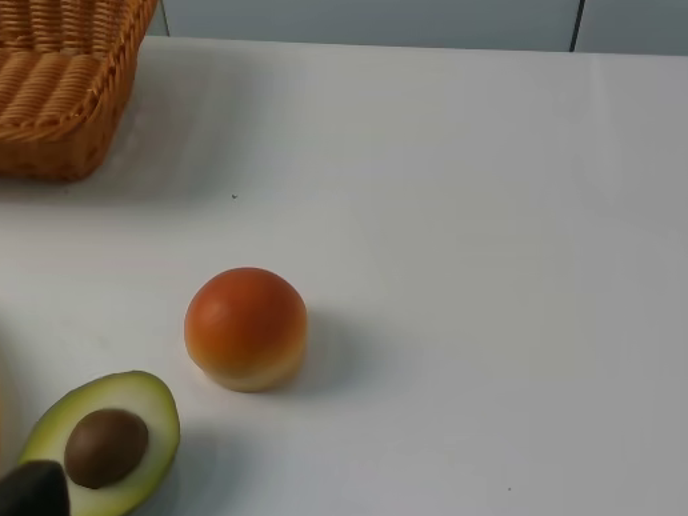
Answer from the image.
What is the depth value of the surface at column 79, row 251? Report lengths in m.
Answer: Roughly 0.510 m
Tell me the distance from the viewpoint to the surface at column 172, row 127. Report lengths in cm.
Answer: Roughly 59.5 cm
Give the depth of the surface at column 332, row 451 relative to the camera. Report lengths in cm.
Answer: Roughly 40.8 cm
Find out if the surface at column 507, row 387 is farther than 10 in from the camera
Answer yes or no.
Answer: Yes
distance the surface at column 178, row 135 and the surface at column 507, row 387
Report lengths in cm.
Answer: Roughly 30.5 cm
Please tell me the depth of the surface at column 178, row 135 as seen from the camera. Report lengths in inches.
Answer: Roughly 23.2 in
